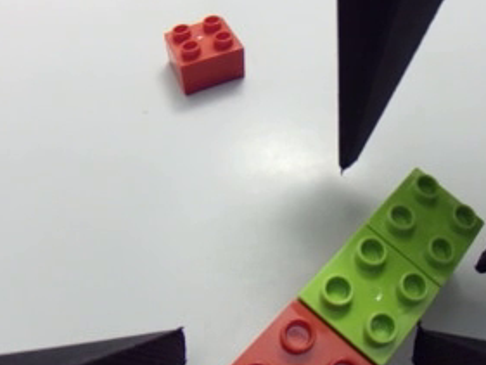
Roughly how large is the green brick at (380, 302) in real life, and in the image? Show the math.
Physical size ≈ 3.0 cm
Endpoints: (330, 259), (410, 328)
Size in the image = √((410 − 330)² + (328 − 259)²) = 106 px
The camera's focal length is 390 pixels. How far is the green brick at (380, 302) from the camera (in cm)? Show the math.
Depth = focal length × physical size ÷ size in the image = 390 × 3.0 ÷ 106 = 11.0 cm
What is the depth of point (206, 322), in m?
0.130
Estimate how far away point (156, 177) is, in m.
0.153
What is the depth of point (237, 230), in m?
0.146
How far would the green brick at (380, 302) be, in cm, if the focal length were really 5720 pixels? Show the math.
Depth = focal length × physical size ÷ size in the image = 5720 × 3.0 ÷ 106 = 161.9 cm
